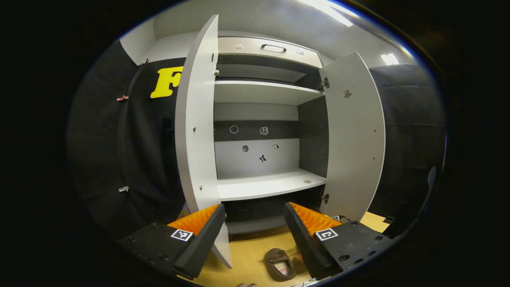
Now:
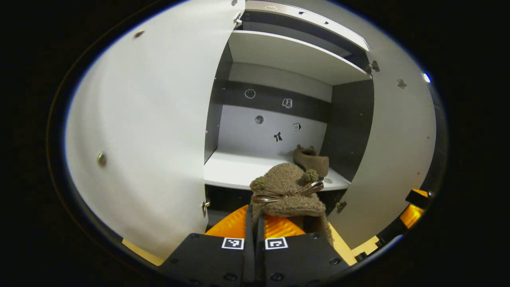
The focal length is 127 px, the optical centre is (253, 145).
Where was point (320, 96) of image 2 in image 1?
[289, 118]
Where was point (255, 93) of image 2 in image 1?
[238, 128]
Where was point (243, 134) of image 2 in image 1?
[235, 161]
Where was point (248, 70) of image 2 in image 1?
[228, 109]
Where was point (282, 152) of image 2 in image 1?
[269, 169]
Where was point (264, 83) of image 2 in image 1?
[242, 118]
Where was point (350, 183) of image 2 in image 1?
[326, 179]
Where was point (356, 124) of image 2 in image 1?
[319, 135]
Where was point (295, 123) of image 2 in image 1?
[273, 145]
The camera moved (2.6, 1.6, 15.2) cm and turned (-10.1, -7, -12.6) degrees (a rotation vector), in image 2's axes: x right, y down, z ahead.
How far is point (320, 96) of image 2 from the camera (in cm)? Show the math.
In image 1: (289, 118)
Lens distortion: too large to triangulate
Depth ~ 48.0 cm
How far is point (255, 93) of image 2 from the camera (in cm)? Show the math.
In image 1: (238, 128)
Lens distortion: too large to triangulate
Depth ~ 46.8 cm
